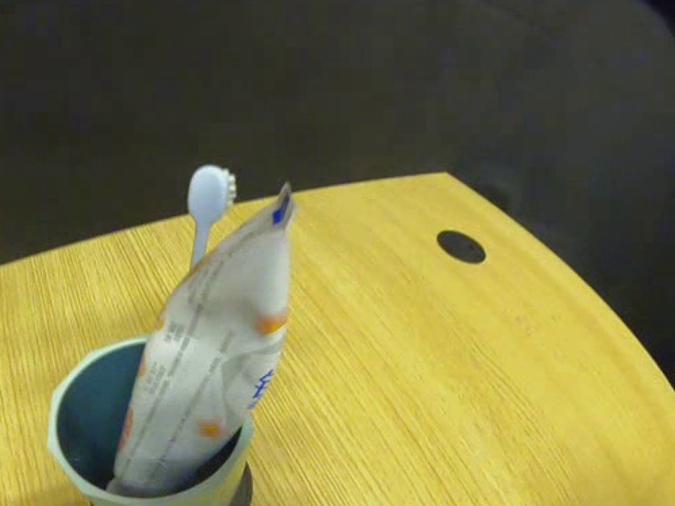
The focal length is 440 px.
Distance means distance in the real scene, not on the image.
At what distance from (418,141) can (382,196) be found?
0.301 feet

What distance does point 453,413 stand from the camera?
30.3cm

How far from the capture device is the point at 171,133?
0.303 metres

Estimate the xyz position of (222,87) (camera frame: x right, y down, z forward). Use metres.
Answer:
(-0.071, -0.145, 0.301)

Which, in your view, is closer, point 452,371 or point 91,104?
point 91,104

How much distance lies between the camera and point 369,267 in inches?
16.14

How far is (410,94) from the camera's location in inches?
16.29

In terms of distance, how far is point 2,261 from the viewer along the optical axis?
281mm

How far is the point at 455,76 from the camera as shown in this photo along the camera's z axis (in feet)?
1.424

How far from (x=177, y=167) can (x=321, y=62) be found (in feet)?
0.524

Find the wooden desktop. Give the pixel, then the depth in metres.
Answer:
[453, 394], 0.316 metres

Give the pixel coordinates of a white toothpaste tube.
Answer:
(210, 353)

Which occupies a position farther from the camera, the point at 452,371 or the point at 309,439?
the point at 452,371

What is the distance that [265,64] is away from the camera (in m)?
0.306

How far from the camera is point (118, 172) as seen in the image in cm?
30.0

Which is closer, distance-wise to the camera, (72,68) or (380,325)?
(72,68)

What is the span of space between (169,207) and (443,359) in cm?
26.9

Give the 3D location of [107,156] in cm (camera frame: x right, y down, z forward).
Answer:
(-15.9, -8.9, 28.4)

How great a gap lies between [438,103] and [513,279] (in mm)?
219
